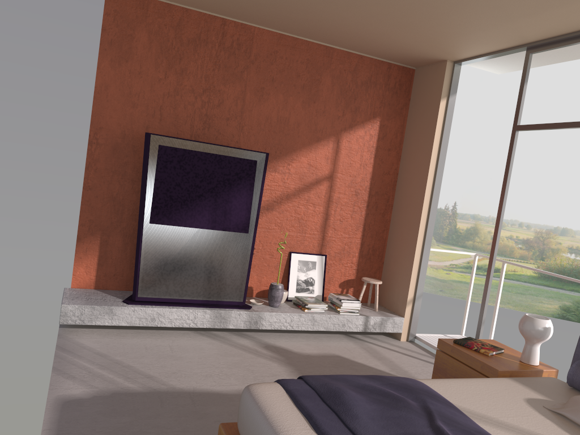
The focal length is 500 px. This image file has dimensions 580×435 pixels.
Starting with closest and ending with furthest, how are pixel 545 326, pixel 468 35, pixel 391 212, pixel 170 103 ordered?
1. pixel 545 326
2. pixel 468 35
3. pixel 170 103
4. pixel 391 212

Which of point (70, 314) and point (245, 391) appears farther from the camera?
point (70, 314)

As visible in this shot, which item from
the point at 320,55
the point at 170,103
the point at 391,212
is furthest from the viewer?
the point at 391,212

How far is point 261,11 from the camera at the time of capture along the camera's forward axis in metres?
4.77

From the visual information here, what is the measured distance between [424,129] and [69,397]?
4412 mm

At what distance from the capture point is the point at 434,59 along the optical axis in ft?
18.1

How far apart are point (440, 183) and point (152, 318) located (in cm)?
337

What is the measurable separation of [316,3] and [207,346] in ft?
10.5

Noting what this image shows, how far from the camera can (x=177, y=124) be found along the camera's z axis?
506 cm

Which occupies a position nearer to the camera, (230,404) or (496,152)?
(230,404)

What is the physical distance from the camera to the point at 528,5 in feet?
12.3

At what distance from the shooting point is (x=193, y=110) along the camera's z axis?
510cm

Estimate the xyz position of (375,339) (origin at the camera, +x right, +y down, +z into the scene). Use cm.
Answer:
(96, 136, 561)

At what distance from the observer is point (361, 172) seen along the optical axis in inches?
232

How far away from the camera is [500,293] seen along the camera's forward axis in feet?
18.3

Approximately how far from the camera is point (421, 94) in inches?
230

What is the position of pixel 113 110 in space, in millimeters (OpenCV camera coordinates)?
(-1693, -1030, 4820)

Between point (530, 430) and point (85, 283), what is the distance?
4039 mm

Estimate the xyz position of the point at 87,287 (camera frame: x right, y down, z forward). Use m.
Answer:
(-1.99, 0.69, 4.93)

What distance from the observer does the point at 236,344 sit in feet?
15.6

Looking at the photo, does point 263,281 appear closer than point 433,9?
No

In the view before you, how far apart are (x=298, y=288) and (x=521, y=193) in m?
17.9

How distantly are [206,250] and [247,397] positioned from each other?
100 inches
